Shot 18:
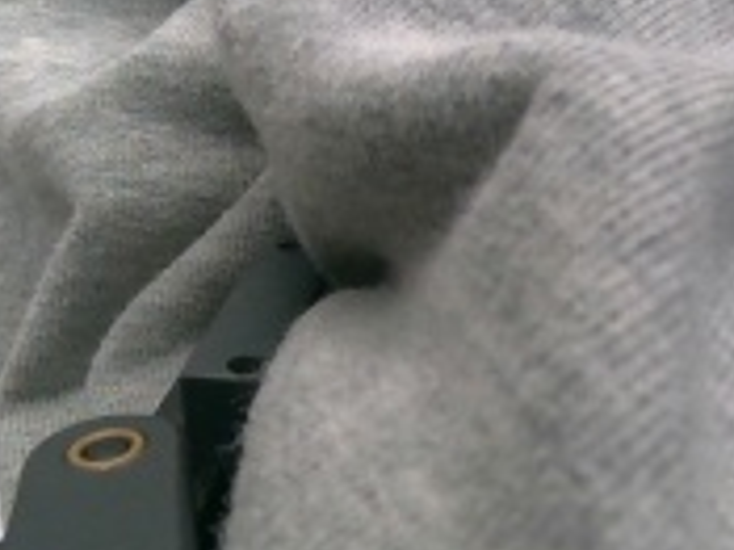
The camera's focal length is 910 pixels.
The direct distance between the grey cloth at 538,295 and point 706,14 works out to 33 millimetres.
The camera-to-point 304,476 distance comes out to 69 millimetres.
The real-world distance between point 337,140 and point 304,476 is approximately 28 millimetres.
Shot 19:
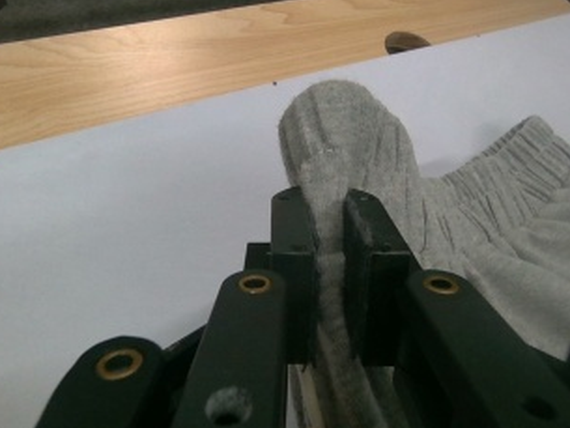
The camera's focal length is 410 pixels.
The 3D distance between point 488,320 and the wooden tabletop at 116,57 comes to 289 millimetres.
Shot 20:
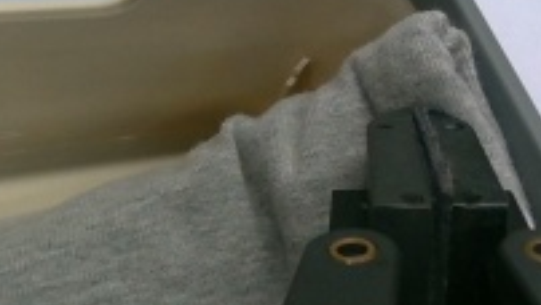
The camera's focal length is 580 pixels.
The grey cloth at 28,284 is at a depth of 137 millimetres.
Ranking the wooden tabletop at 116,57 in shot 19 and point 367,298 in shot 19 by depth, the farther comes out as the wooden tabletop at 116,57 in shot 19.
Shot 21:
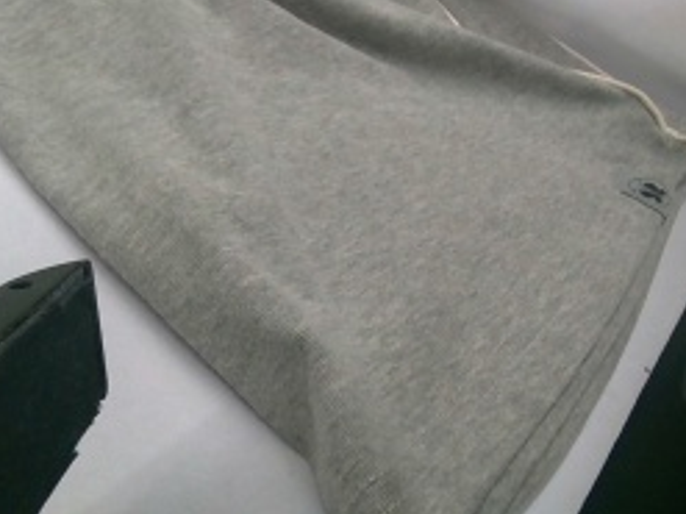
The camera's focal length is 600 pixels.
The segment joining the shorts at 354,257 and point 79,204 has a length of 77 millimetres.
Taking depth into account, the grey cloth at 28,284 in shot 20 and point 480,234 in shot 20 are 103 millimetres apart.
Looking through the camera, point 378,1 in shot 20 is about 139 millimetres away.
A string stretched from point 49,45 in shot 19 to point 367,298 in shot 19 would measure 290 millimetres.
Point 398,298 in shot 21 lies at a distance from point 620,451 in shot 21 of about 72 millimetres.
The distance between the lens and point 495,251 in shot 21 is 197 millimetres.
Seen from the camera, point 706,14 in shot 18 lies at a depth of 76 millimetres.
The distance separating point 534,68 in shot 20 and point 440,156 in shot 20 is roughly 171 millimetres.
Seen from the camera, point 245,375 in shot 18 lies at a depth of 85 millimetres.
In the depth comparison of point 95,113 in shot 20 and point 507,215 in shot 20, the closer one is point 507,215 in shot 20.
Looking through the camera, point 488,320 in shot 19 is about 63 millimetres away.
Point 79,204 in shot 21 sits 158 millimetres from the camera.
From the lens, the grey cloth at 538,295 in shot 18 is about 63 millimetres away.
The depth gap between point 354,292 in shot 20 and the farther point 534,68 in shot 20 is 170 millimetres.
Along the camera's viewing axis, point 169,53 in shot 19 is 290 millimetres out.
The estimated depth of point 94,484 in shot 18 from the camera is 73 millimetres.
